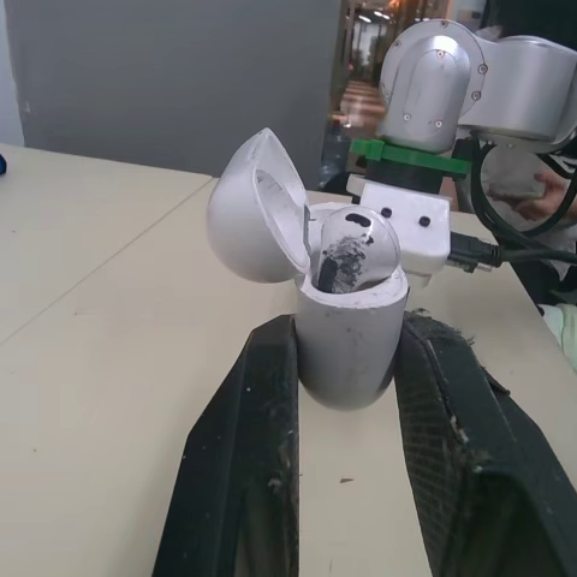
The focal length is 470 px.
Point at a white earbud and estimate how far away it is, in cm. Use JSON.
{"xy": [360, 241], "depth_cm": 8.0}
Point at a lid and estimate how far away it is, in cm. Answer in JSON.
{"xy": [257, 213], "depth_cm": 7.4}
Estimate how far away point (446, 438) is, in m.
0.064
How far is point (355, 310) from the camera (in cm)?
7.5
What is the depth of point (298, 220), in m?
0.083
